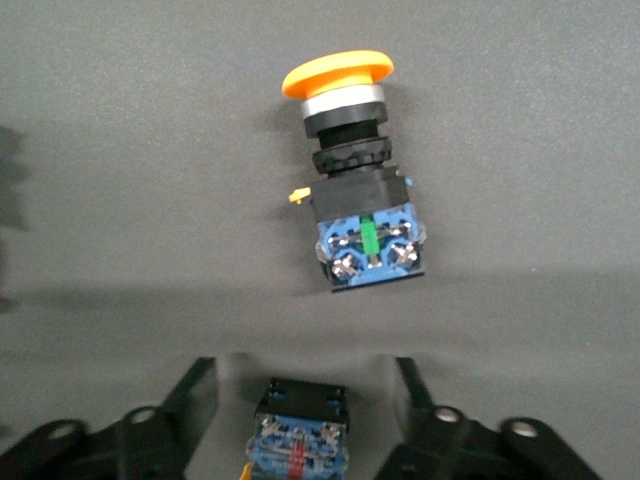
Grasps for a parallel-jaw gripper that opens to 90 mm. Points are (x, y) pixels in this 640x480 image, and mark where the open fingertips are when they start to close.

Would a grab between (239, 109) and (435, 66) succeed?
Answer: Yes

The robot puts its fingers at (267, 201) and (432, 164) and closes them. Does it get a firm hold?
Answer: Yes

